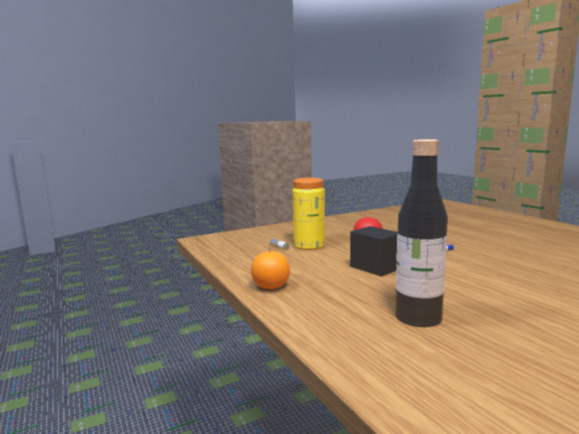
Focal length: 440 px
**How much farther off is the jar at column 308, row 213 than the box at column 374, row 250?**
About 13.0 cm.

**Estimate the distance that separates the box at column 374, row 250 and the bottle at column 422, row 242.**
About 20.3 cm.

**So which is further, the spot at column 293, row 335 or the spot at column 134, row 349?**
The spot at column 134, row 349.

